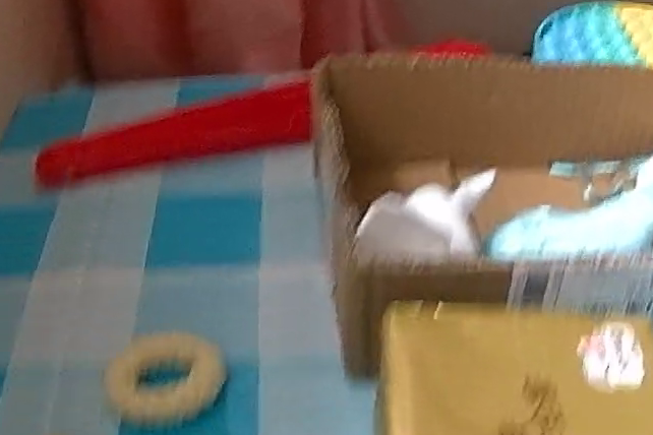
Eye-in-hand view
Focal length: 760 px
Question: How wide is the cream scrunchie from the gripper's point of view?
Answer: about 4.8 centimetres

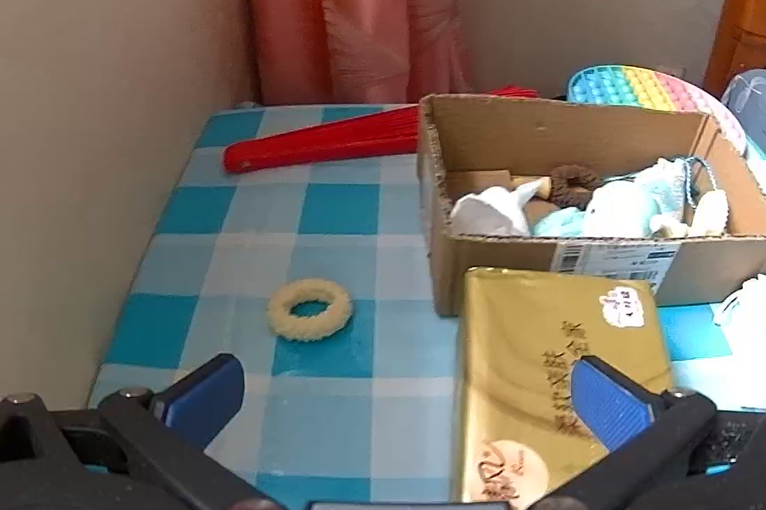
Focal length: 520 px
Question: How wide is the cream fluffy scrunchie from the gripper's point of view?
Answer: about 4.8 centimetres

